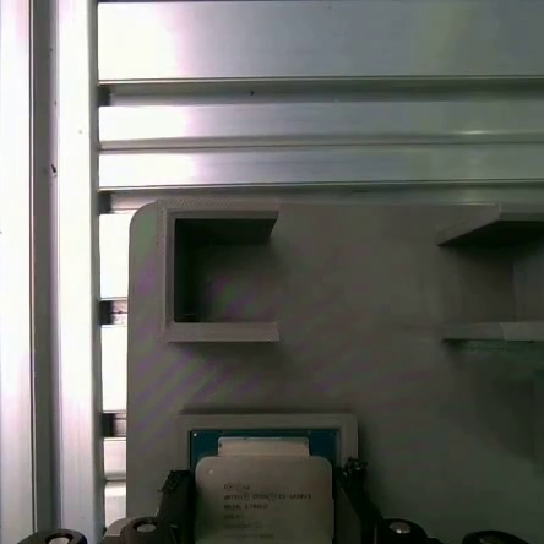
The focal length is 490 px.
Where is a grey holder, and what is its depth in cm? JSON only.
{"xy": [534, 268], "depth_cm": 15.7}
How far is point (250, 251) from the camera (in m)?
0.171
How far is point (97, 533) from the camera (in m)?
0.170
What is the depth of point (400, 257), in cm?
17.0
